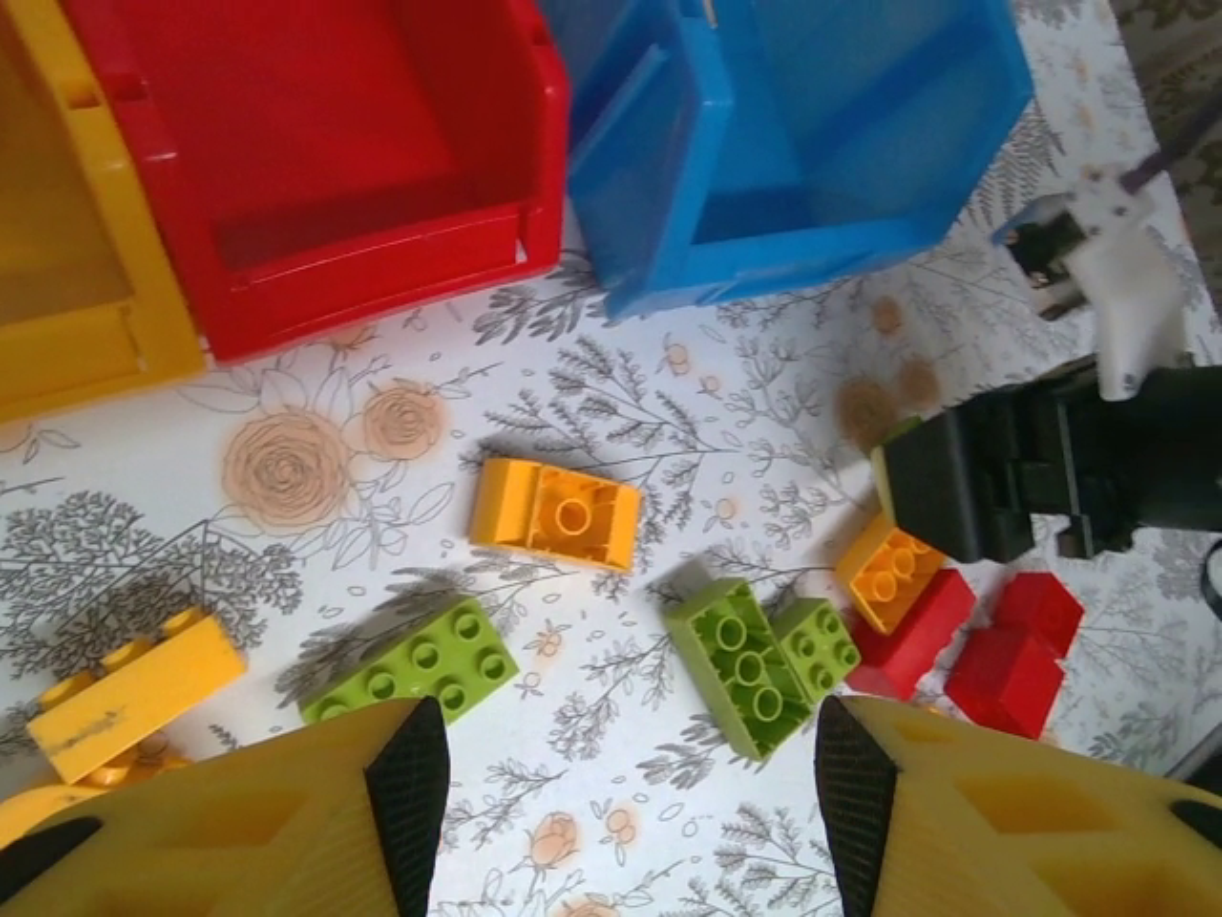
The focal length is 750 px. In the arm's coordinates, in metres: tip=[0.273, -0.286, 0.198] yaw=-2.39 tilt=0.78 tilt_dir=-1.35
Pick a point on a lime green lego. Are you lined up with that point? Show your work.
Lime green lego: pixel (816, 644)
Going straight down, the gripper lands at: (402, 659)
Gap right in the picture ~ 0.165 m
Gap up in the picture ~ -0.001 m
Picture right, in the arm's axes = (cos(yaw), sin(yaw)) = (cos(-2.39), sin(-2.39)) = (-0.731, -0.683)
Picture up, in the arm's axes = (-sin(yaw), cos(yaw)) = (0.683, -0.731)
Move = gap right * picture right + gap up * picture up = 0.165 * (-0.731, -0.683) + (-0.001) * (0.683, -0.731) = (-0.121, -0.112) m
Target = tip + move = (0.273, -0.286) + (-0.121, -0.112) = (0.152, -0.398) m
Length of the move = sqrt((-0.121)**2 + (-0.112)**2) = 0.165 m
Lined up (within 0.02 m)? 0.165 >= 0.02, so no
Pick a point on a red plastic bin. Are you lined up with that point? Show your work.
Red plastic bin: pixel (350, 161)
Going straight down, the gripper lands at: (402, 659)
Gap right in the picture ~ -0.025 m
Gap up in the picture ~ 0.175 m
Picture right, in the arm's axes = (cos(yaw), sin(yaw)) = (cos(-2.39), sin(-2.39)) = (-0.731, -0.683)
Picture up, in the arm's axes = (-sin(yaw), cos(yaw)) = (0.683, -0.731)
Move = gap right * picture right + gap up * picture up = -0.025 * (-0.731, -0.683) + 0.175 * (0.683, -0.731) = (0.138, -0.111) m
Target = tip + move = (0.273, -0.286) + (0.138, -0.111) = (0.411, -0.397) m
Length of the move = sqrt(0.138**2 + (-0.111)**2) = 0.177 m
Lined up (within 0.02 m)? 0.177 >= 0.02, so no
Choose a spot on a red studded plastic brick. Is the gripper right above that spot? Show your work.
Red studded plastic brick: pixel (1037, 606)
Going straight down, the gripper lands at: (402, 659)
Gap right in the picture ~ 0.304 m
Gap up in the picture ~ 0.013 m
Picture right, in the arm's axes = (cos(yaw), sin(yaw)) = (cos(-2.39), sin(-2.39)) = (-0.731, -0.683)
Picture up, in the arm's axes = (-sin(yaw), cos(yaw)) = (0.683, -0.731)
Move = gap right * picture right + gap up * picture up = 0.304 * (-0.731, -0.683) + 0.013 * (0.683, -0.731) = (-0.213, -0.217) m
Target = tip + move = (0.273, -0.286) + (-0.213, -0.217) = (0.060, -0.503) m
Length of the move = sqrt((-0.213)**2 + (-0.217)**2) = 0.304 m
Lined up (within 0.02 m)? 0.304 >= 0.02, so no
